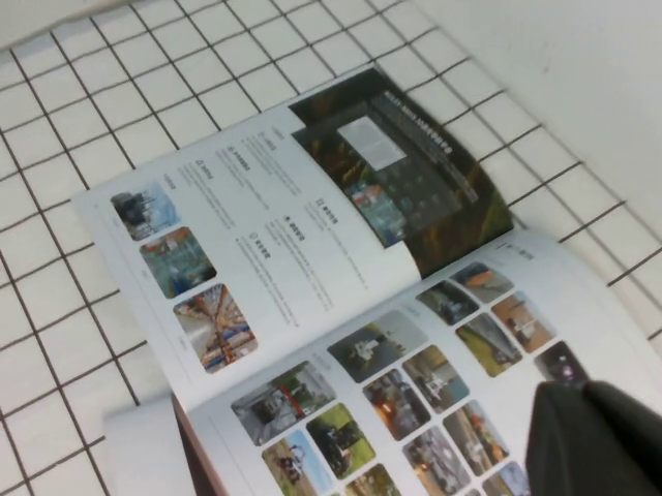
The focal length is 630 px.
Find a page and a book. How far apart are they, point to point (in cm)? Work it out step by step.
Page: pixel (256, 238), depth ~ 48.8 cm
Book: pixel (350, 315), depth ~ 46.7 cm
Difference in the image plane ~ 9.3 cm
Depth difference = 48.8 - 46.7 = 2.1 cm
Distance = sqrt(difference in the image plane**2 + depth difference**2) = sqrt(9.3**2 + 2.1**2) = 9.5 cm
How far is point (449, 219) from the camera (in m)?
0.502
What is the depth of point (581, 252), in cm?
50.5
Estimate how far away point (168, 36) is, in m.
0.602
